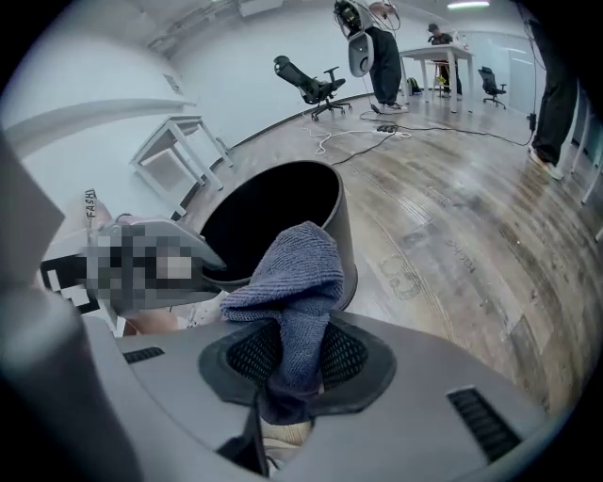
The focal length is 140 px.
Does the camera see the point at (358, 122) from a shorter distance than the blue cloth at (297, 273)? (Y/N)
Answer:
N
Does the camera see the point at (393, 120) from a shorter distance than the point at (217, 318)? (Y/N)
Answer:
N
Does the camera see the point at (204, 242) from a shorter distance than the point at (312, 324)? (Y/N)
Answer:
N
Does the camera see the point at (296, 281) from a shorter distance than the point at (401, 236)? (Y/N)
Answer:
Y
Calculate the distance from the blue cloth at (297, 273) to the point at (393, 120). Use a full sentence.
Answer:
distance from the blue cloth at (297, 273) to the point at (393, 120) is roughly 156.2 cm
